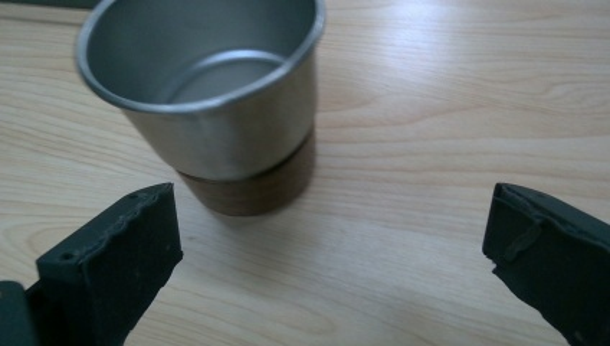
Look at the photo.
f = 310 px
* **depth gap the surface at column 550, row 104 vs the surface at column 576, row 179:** 25mm.
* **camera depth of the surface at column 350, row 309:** 130mm.
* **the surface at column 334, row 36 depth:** 223mm.
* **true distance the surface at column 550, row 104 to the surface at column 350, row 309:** 163mm.
